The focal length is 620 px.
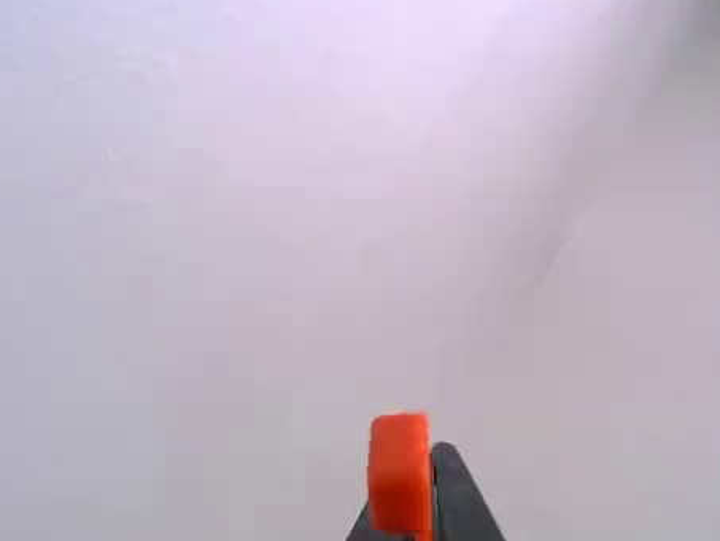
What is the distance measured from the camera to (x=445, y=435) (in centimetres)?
100.4

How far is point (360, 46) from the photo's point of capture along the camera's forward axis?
18.49 inches

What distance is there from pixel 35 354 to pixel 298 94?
0.248m

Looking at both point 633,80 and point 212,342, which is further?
point 633,80

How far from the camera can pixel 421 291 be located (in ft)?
2.376

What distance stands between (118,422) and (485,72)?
448 mm

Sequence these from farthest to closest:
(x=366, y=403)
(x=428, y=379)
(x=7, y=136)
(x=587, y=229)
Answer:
1. (x=587, y=229)
2. (x=428, y=379)
3. (x=366, y=403)
4. (x=7, y=136)

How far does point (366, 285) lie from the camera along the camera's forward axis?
2.106ft

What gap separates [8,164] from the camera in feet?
1.144

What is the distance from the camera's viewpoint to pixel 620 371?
88.9cm

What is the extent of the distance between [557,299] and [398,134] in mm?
515

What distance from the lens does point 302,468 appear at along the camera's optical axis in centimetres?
75.4

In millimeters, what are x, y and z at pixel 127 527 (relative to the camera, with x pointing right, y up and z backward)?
(-209, -232, -587)

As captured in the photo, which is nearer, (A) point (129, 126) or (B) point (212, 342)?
(A) point (129, 126)

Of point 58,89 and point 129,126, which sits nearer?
point 58,89

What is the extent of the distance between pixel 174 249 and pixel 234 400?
19.4 cm

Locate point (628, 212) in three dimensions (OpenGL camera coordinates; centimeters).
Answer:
(40.9, 8.8, -90.8)

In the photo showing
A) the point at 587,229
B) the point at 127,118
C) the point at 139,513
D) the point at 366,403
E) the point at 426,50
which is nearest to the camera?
the point at 127,118

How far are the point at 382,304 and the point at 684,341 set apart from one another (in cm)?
47.1

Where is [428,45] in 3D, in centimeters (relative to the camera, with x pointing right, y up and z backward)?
(5.8, 19.2, -52.0)

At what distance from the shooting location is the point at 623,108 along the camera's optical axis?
2.782 feet

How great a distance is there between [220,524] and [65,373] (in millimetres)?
321

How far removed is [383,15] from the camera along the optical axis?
1.539 ft
